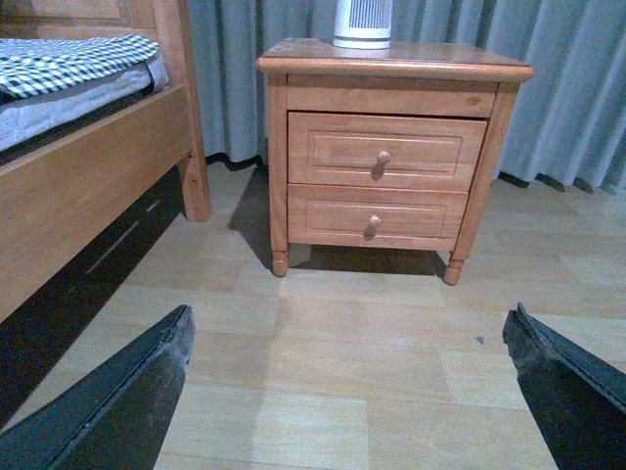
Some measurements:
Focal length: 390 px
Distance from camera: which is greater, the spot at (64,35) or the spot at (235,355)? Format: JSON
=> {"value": "spot at (64,35)"}
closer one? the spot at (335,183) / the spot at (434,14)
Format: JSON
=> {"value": "spot at (335,183)"}
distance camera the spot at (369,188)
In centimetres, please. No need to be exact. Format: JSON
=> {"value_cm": 77}
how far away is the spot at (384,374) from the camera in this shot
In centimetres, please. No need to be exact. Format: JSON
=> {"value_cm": 69}
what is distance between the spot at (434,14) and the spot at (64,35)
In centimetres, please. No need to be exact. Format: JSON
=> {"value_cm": 88}
